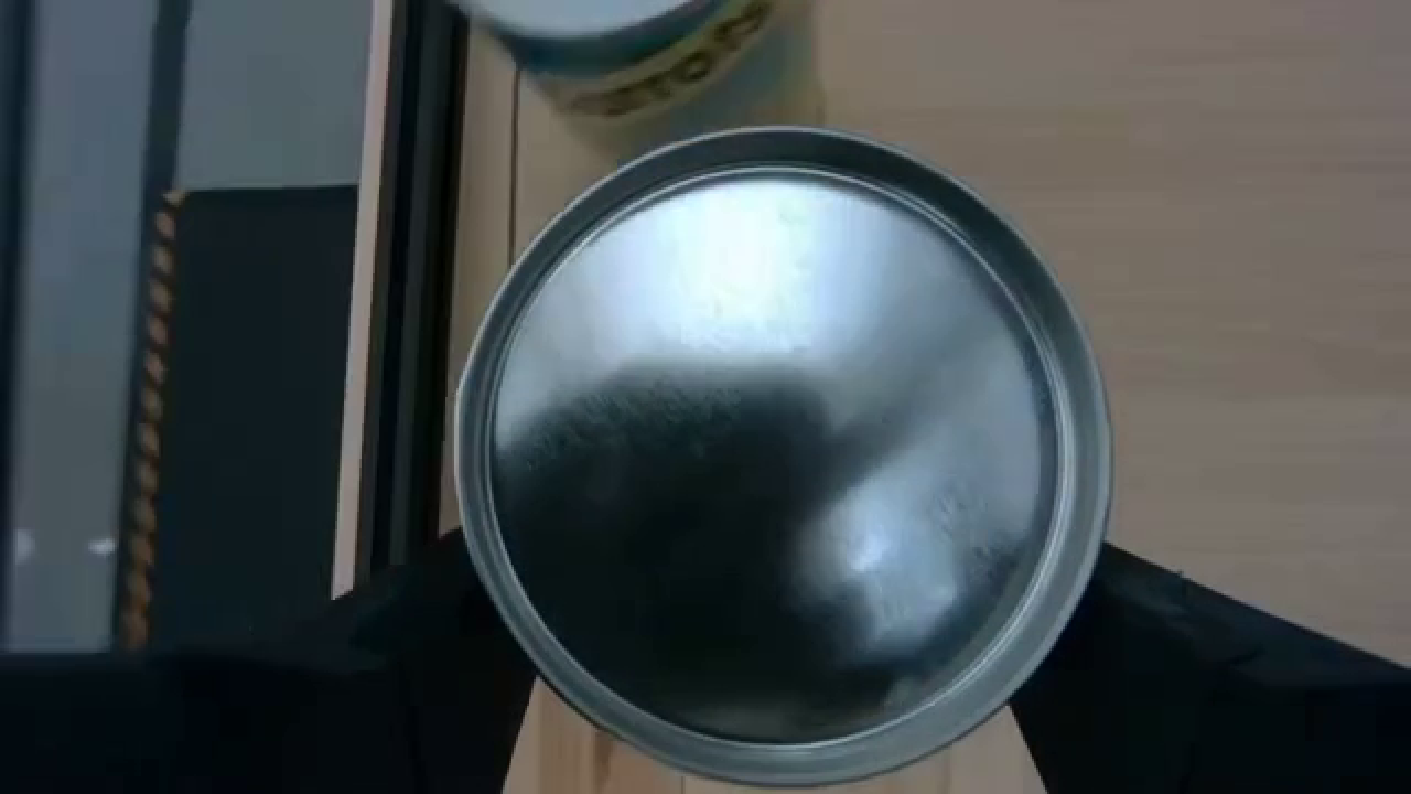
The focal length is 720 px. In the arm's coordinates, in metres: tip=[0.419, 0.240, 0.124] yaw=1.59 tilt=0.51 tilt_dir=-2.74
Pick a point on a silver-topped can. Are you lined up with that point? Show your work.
Silver-topped can: at (783, 444)
Spot straight below the gripper: (777, 528)
Error right in the picture: about 0.005 m
Error up in the picture: about 0.011 m
Picture right, in the arm's axes = (cos(yaw), sin(yaw)) = (cos(1.59), sin(1.59)) = (-0.019, 1.000)
Picture up, in the arm's axes = (-sin(yaw), cos(yaw)) = (-1.000, -0.019)
Move = error right * picture right + error up * picture up = 0.005 * (-0.019, 1.000) + 0.011 * (-1.000, -0.019) = (-0.011, 0.005) m
New position = tip + move = (0.419, 0.240) + (-0.011, 0.005) = (0.408, 0.245) m
Distance to move = sqrt((-0.011)^2 + 0.005^2) = 0.012 m
Lined up (within 0.02 m)? 0.012 < 0.02, so yes
